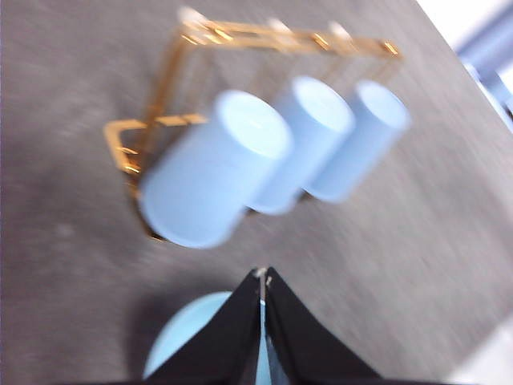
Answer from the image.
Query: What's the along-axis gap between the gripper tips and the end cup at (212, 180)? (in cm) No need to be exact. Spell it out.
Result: Thirteen centimetres.
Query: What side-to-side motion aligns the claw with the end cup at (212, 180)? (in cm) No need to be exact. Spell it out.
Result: Left three centimetres.
